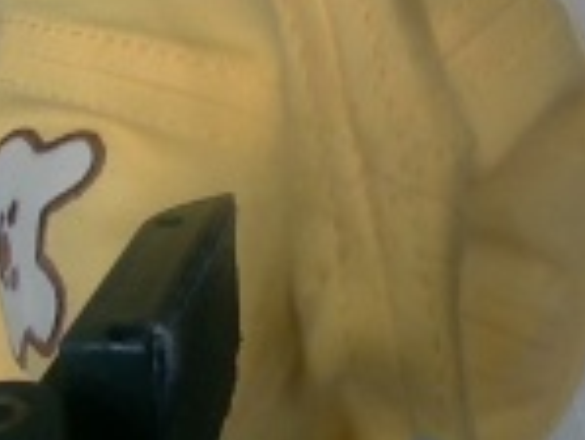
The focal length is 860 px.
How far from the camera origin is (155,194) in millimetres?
124

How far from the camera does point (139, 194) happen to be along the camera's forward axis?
125 mm

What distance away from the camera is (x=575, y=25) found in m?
0.243

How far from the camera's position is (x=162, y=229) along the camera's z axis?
94mm

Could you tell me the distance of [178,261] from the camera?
0.279ft
